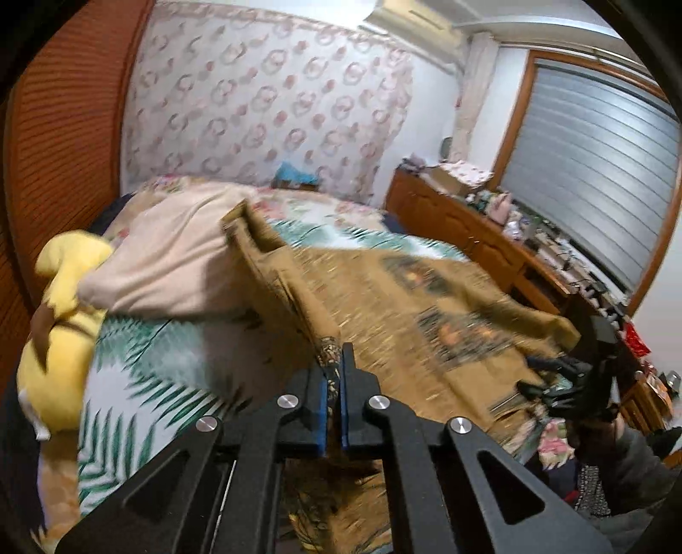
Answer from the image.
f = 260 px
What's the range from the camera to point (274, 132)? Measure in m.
It's 1.734 metres away.
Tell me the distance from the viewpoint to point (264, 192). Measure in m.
The camera is 1.341 metres from point (264, 192).
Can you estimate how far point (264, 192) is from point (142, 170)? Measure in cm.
Best guess: 119.6 centimetres.
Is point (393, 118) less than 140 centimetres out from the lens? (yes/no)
no
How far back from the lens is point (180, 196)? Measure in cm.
Around 32.8 centimetres.
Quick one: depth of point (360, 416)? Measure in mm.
Estimated at 76 millimetres.
